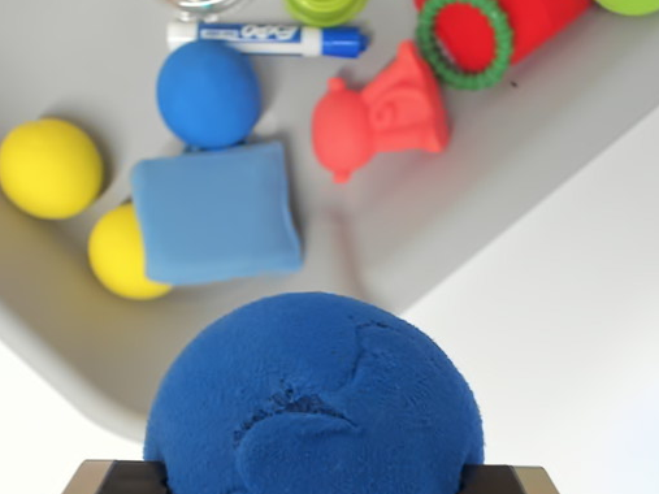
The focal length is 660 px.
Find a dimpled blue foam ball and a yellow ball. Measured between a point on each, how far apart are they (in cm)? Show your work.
Dimpled blue foam ball: at (315, 432), depth ~ 10.2 cm
Yellow ball: at (48, 163), depth ~ 39.2 cm
Gap in the image plane ~ 19.1 cm
Depth gap = 39.2 - 10.2 = 29.0 cm
Straight-line distance = sqrt(gap in the image plane**2 + depth gap**2) = sqrt(19.1**2 + 29.0**2) = 34.7 cm
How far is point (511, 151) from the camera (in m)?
0.39
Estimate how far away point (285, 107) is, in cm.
43.2
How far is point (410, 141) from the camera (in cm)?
39.3
